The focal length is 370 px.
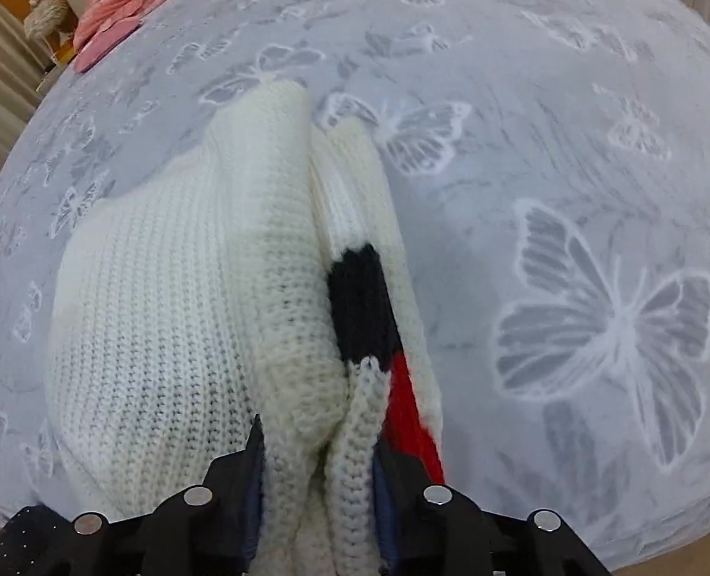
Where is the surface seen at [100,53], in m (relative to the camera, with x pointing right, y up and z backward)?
(-0.693, 0.723, -0.721)

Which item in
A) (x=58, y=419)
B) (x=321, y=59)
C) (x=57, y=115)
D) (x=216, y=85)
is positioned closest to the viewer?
(x=58, y=419)

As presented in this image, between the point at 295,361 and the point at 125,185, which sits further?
the point at 125,185

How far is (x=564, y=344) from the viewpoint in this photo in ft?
0.53

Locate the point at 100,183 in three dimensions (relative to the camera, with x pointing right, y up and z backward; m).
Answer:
(-0.294, 0.136, -0.351)

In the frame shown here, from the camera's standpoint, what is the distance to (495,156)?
0.22 m

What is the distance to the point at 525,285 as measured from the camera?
179 millimetres

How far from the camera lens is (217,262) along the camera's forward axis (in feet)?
0.49

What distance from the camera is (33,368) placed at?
26.3 cm

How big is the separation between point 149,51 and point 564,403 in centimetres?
83.5

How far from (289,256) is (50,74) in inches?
92.27

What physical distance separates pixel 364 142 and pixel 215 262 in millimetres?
113

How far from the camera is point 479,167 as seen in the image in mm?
216

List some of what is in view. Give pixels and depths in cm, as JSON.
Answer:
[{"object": "white sweater", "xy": [169, 316], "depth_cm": 14.4}]

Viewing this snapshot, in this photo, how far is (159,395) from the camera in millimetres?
129

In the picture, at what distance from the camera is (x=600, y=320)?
16.0 centimetres

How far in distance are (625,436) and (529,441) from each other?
0.05m

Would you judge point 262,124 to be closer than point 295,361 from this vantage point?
No
